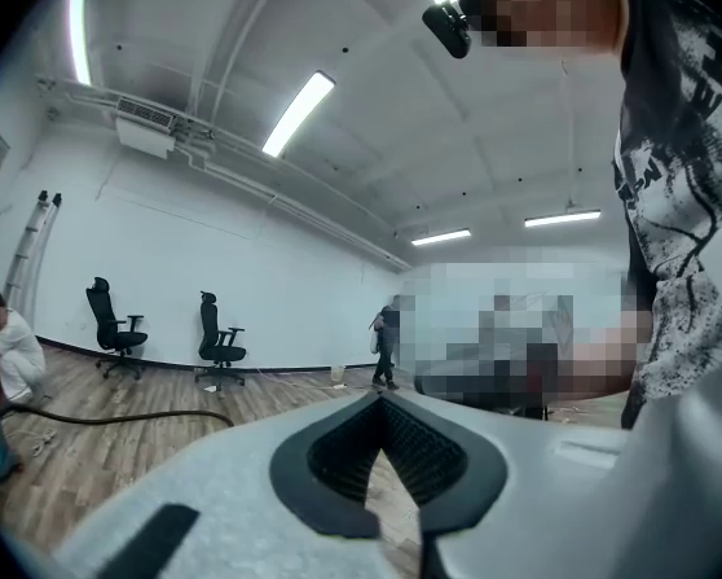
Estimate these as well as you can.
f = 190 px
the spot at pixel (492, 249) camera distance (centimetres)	377
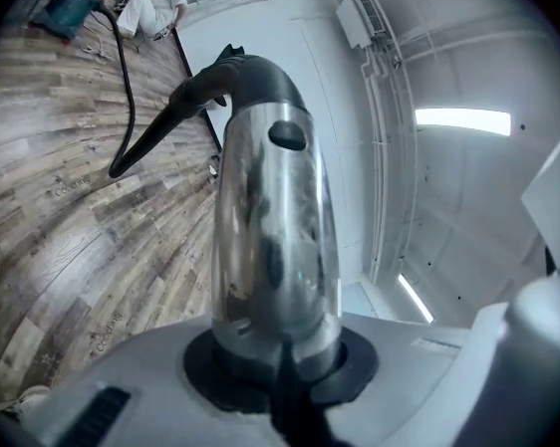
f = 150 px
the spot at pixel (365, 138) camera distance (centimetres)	254
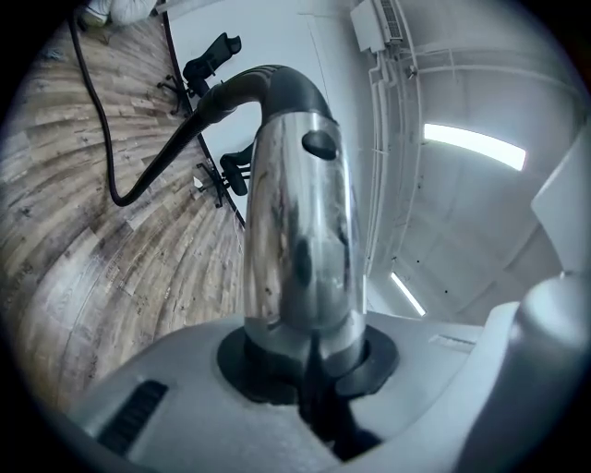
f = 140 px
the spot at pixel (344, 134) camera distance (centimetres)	210
